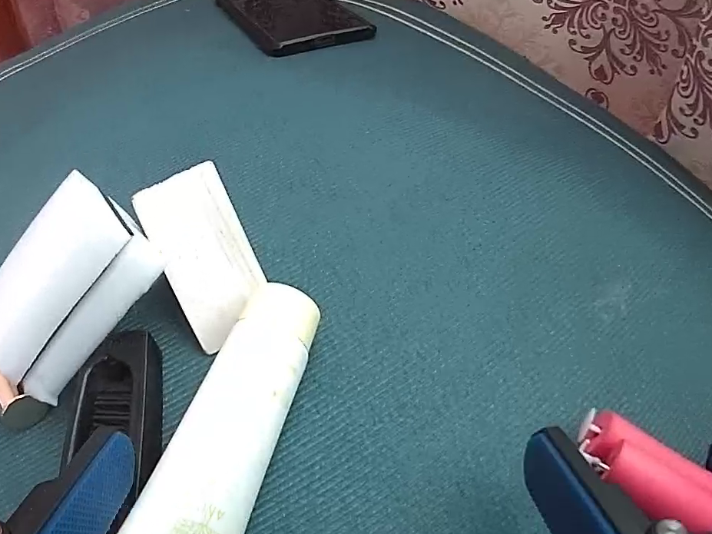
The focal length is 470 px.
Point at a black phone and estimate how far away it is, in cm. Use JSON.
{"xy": [296, 17], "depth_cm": 29.8}
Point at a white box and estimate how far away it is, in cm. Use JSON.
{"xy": [69, 278], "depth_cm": 12.1}
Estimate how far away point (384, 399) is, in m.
0.143
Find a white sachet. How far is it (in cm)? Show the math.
Pixel: (200, 255)
Edge pixels: (166, 277), (247, 239)
Apparent span = sqrt((247 - 166)**2 + (277 - 239)**2) = 89 px
Physical span ~ 3.0 cm
Depth = focal length * physical span / apparent span = 470 * 3.0 / 89 = 15.8 cm
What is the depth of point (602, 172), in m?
0.207
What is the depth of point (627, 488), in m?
0.102
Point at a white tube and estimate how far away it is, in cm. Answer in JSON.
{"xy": [223, 447], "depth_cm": 11.6}
